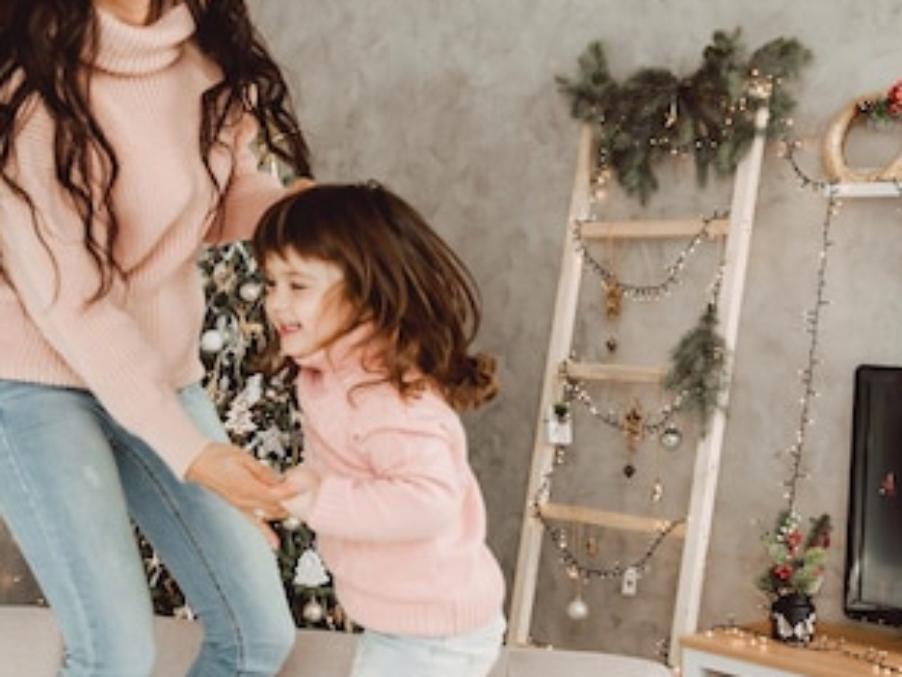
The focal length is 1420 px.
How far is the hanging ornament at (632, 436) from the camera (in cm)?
385.9
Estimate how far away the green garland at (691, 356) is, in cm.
349.8
